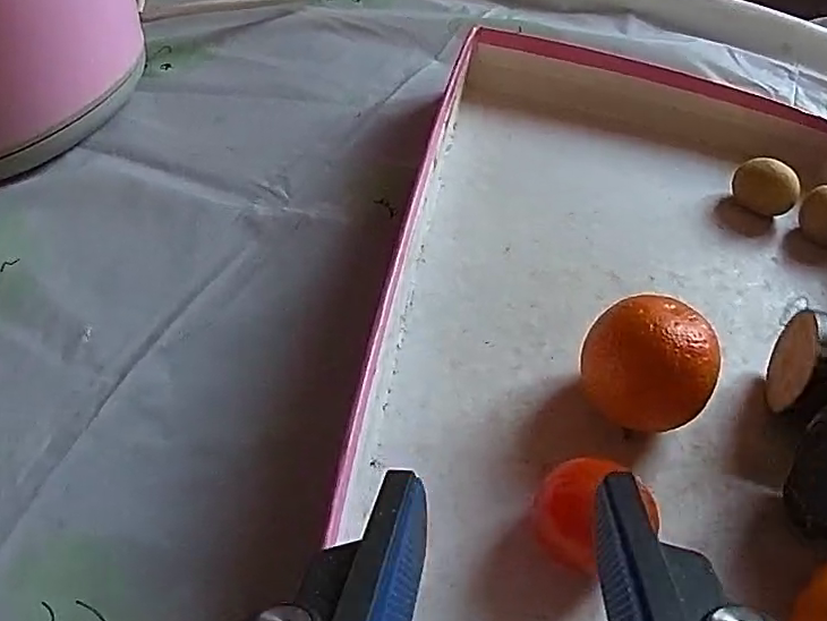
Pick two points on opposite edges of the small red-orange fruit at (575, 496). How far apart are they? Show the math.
True size: about 2.6 cm
Edges: (556, 559), (588, 457)
Size in the image = sqrt((588 - 556)^2 + (559 - 457)^2) = 107 px
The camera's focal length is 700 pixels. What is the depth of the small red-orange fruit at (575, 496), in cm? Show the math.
Distance from the camera = focal length * true size / size in the image = 700 * 2.6 / 107 = 17.0 cm
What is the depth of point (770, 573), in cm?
17.6
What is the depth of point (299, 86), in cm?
30.2
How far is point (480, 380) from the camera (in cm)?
20.3
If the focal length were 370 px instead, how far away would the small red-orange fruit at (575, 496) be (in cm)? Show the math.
Distance from the camera = focal length * true size / size in the image = 370 * 2.6 / 107 = 9.0 cm
